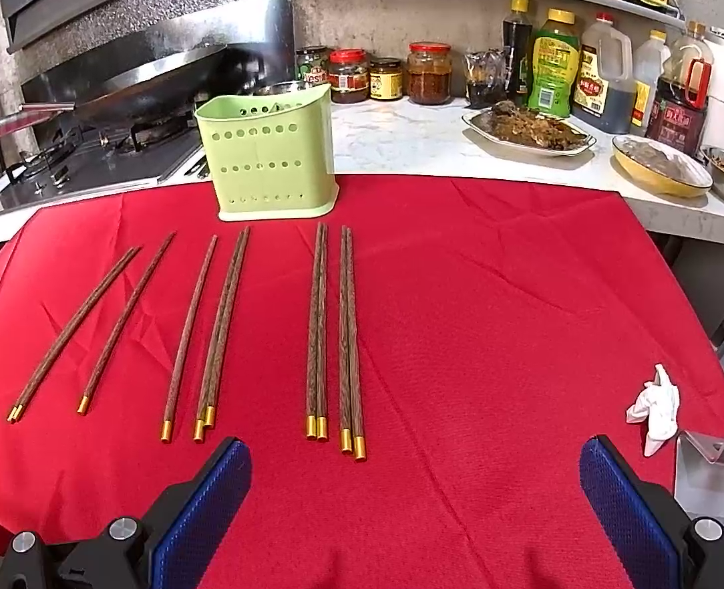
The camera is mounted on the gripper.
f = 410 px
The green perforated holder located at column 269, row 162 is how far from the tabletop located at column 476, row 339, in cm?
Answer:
around 28.2 centimeters
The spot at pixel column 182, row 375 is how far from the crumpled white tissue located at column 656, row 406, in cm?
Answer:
around 35.7 centimeters
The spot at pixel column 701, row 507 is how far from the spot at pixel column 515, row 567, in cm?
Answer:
around 14.4 centimeters
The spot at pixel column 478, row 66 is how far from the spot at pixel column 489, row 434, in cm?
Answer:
around 74.9 centimeters
